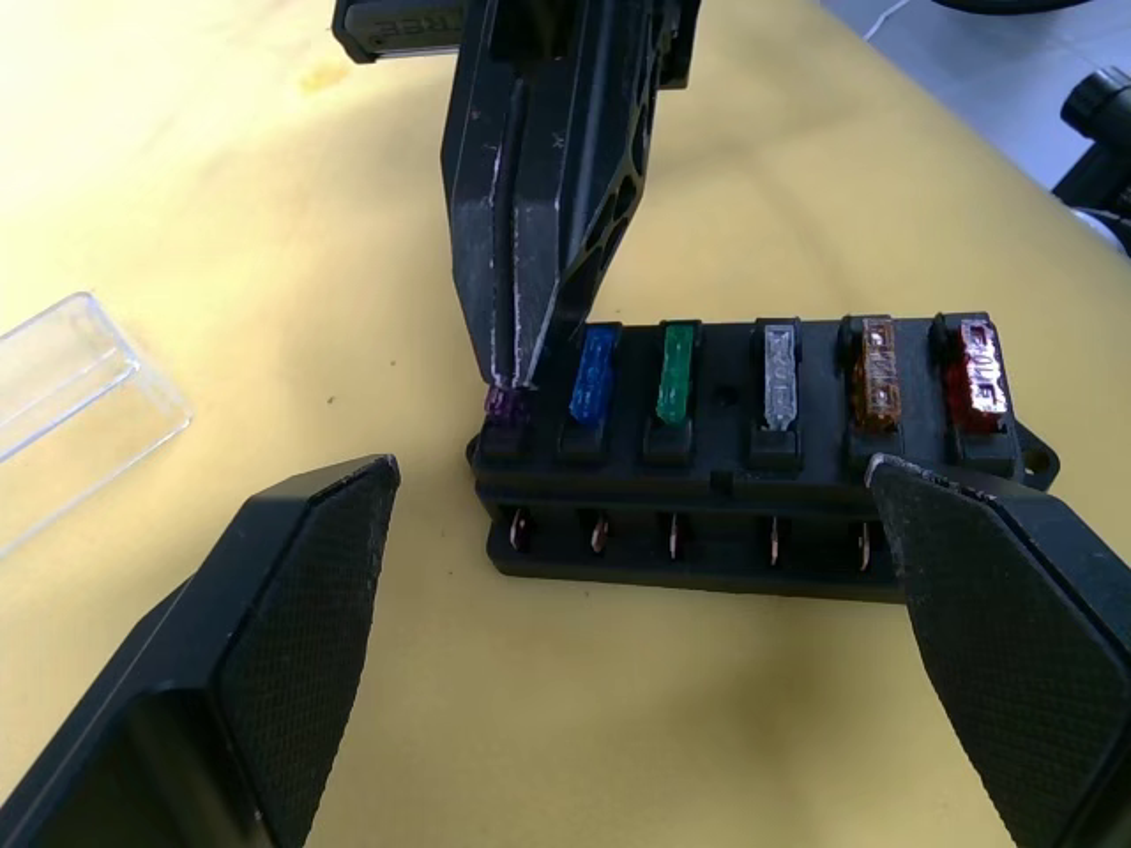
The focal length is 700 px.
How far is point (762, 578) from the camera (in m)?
0.117
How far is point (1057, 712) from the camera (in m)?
0.062
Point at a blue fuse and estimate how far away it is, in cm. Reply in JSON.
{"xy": [594, 371], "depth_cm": 11.7}
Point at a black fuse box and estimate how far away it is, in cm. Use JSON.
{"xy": [725, 502], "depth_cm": 11.2}
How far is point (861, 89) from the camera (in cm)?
20.8
